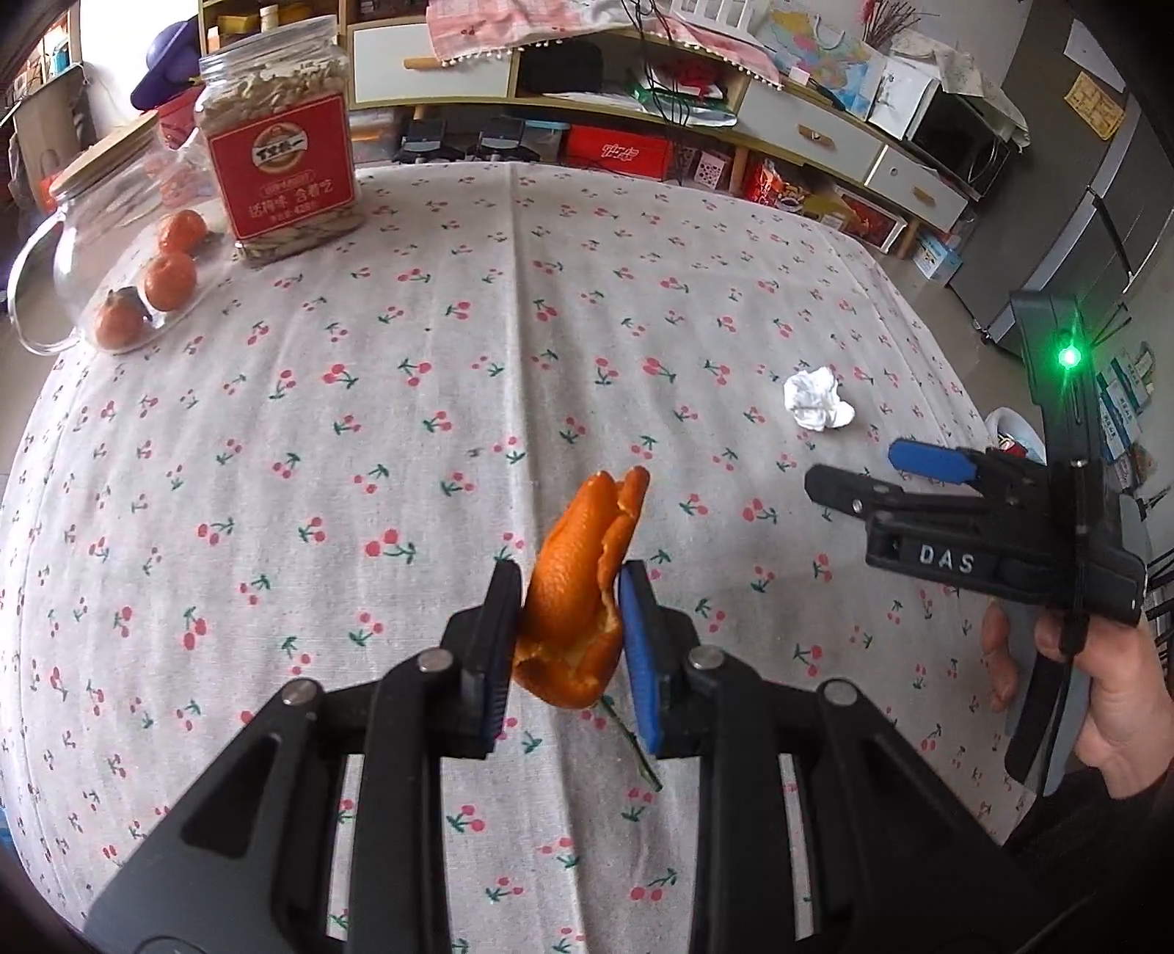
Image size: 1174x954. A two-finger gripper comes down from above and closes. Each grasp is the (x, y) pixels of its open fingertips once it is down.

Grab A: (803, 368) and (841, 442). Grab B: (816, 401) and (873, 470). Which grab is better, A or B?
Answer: A

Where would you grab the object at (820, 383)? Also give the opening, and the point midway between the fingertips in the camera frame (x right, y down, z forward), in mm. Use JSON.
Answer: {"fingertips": [[786, 355], [832, 459]], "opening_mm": 69, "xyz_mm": [131, -32, 219]}

